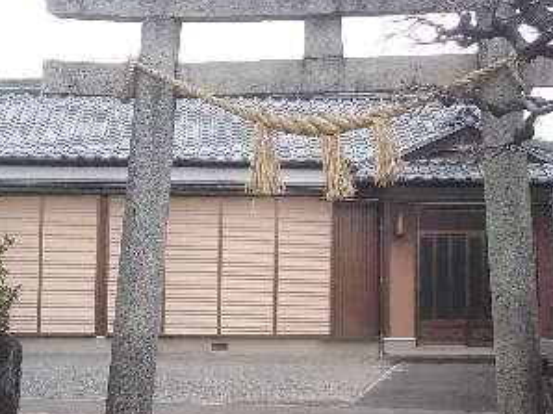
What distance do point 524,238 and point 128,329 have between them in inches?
102

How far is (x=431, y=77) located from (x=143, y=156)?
1980 millimetres

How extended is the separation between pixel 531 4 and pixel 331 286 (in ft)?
51.5

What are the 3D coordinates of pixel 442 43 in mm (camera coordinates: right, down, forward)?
(730, -718, 4557)

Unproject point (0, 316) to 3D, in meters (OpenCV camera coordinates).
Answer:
(-2.33, 0.92, 8.85)

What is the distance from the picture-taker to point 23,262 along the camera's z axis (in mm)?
19631

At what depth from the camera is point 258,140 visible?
6.57m

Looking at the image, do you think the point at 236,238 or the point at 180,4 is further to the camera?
the point at 236,238

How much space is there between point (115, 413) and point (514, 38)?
3.92 metres

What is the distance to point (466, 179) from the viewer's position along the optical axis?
1886 centimetres

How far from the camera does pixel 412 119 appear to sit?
22277mm

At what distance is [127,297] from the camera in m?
6.84

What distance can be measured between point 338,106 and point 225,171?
409 cm

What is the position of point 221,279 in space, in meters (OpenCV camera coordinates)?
(-1.04, 1.37, 19.76)

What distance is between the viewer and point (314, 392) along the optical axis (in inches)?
576

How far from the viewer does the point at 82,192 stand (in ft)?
64.3

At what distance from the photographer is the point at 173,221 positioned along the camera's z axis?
19941mm

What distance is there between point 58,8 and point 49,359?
12.4 metres

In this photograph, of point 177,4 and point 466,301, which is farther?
point 466,301

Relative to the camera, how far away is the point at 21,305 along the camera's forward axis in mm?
19647

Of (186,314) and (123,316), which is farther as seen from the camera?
(186,314)
